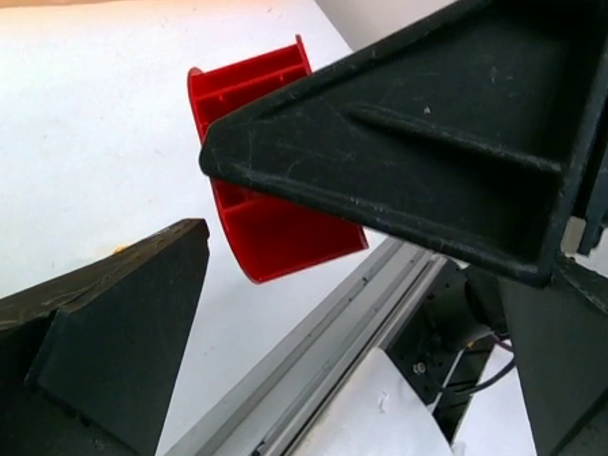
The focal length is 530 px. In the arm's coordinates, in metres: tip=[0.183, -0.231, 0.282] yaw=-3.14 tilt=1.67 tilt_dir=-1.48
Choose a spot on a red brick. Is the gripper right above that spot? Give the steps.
Red brick: at (268, 200)
Where the gripper would land: (348, 237)
Gap right in the image: about -0.029 m
Gap up in the image: about -0.011 m (as if seen from straight overhead; perspective puts the point's pixel above the landing spot)
Image right, in the arm's axes = (cos(yaw), sin(yaw)) = (cos(-3.14), sin(-3.14)) = (-1.000, -0.002)
Image up, in the arm's axes = (-sin(yaw), cos(yaw)) = (0.002, -1.000)
Move = gap right * image right + gap up * image up = -0.029 * (-1.000, -0.002) + (-0.011) * (0.002, -1.000) = (0.029, 0.011) m
Target = tip + move = (0.183, -0.231) + (0.029, 0.011) = (0.212, -0.220) m
Distance to move = sqrt(0.029^2 + 0.011^2) = 0.031 m
Lined up (within 0.02 m)? 0.031 >= 0.02, so no
